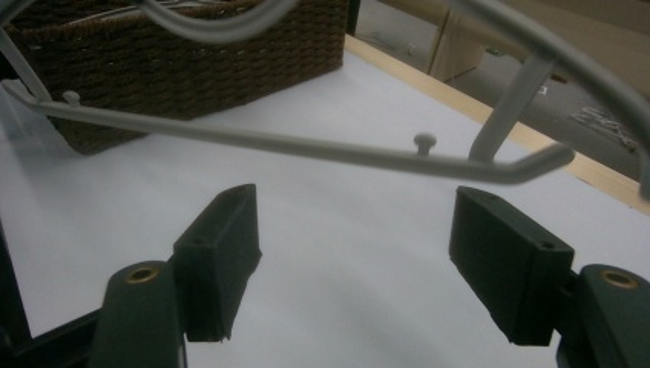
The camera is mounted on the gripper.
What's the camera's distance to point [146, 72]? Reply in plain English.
Approximately 0.331 meters.

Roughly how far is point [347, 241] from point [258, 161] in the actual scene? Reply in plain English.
I get 0.133 meters.

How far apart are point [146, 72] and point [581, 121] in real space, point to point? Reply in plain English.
2.078 meters or so.

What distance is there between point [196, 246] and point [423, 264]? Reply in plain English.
Somewhere around 0.248 meters.

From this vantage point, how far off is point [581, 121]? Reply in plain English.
Maybe 1.729 meters.

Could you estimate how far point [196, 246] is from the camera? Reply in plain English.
The camera is 0.066 meters from point [196, 246].

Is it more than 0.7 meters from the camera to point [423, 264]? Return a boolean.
false

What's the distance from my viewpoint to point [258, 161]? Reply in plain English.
I'd estimate 0.356 meters.

